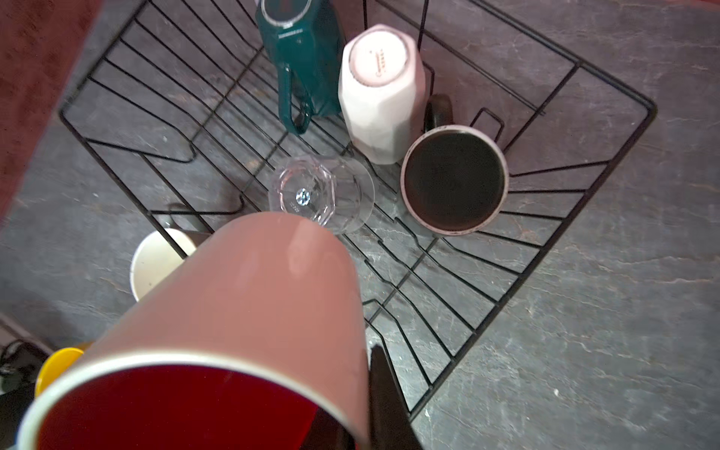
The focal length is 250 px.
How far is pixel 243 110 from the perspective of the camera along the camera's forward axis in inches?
14.58

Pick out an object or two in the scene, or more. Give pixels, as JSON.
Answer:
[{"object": "dish rack", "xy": [615, 84]}]

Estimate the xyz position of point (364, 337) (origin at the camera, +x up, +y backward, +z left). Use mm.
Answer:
(-39, -88, -3)

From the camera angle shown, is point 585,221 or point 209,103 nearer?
point 585,221

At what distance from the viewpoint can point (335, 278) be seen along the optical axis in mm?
92

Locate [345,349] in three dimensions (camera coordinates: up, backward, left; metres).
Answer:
(-0.034, -0.070, 0.003)

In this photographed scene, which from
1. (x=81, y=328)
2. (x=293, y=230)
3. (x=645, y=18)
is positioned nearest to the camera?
(x=293, y=230)

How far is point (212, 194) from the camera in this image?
14.43 inches

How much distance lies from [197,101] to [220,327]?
17.25 inches

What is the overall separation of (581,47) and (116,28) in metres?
0.700

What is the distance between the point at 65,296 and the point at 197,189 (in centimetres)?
26.9

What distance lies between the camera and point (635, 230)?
275 mm

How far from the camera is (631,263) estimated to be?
272 mm

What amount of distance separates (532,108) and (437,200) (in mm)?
216

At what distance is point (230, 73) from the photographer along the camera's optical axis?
38.1 centimetres

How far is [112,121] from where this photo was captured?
41.2 cm

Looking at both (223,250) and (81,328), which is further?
(81,328)

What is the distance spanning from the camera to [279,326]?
0.199 ft
